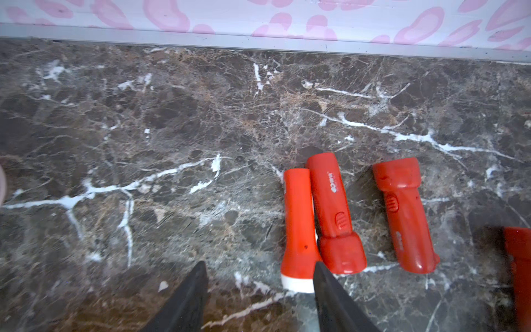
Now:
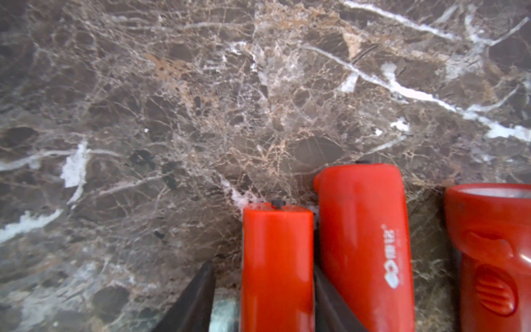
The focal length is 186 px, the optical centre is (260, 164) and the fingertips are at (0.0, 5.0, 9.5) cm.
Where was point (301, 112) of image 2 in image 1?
[302, 136]
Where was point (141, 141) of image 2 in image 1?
[239, 152]
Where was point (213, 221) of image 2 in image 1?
[269, 183]
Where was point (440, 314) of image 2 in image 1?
[381, 226]
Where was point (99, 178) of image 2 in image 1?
[225, 167]
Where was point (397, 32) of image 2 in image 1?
[343, 98]
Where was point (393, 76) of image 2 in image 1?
[343, 117]
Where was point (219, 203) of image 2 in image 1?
[271, 176]
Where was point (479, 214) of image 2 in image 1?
[381, 171]
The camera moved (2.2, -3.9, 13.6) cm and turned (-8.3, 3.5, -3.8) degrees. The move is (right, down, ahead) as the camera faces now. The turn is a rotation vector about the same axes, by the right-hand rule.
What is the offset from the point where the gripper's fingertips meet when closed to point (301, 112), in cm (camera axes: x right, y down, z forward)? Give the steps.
Same point in image 1: (302, 136)
Lens distortion: small
Corrected for the turn = (302, 136) rotated by (8.3, -3.5, 3.8) degrees = (294, 111)
Parallax in x = 294 - 301 = -7 px, too small to triangulate
Estimated depth: about 10.6 cm
Right of the camera: about 2.3 cm
Down from the camera: about -2.8 cm
From the fingertips = (right, down, depth) - fingertips = (2.3, -2.8, 10.6) - (0.0, 5.0, 9.5) = (2.3, -7.8, 1.1) cm
Would the fingertips close on that exact spot? no
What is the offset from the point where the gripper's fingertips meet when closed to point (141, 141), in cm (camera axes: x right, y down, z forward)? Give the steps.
Same point in image 1: (239, 152)
Lens distortion: small
Corrected for the turn = (239, 152) rotated by (8.3, -3.5, 3.8) degrees = (229, 122)
Parallax in x = 229 - 141 = 88 px
Pixels from centre = 229 - 260 = -31 px
Depth = (focal length * move right - pixels from centre * move ahead) / parallax = (186 * 2.2 - (-31) * 13.6) / 88 = (409.2 - (-421.6)) / 88 = 830.8 / 88 = 9.4 cm
Right of the camera = (x - centre x) * depth / focal length = (141 - 260) * 9.4 / 186 = -6.0 cm
Down from the camera = (y - centre y) * depth / focal length = (141 - 164) * 9.4 / 186 = -1.2 cm
From the fingertips = (right, down, depth) - fingertips = (-6.0, -1.2, 9.4) - (0.0, 5.0, 9.5) = (-6.0, -6.2, -0.1) cm
Would the fingertips close on that exact spot? no
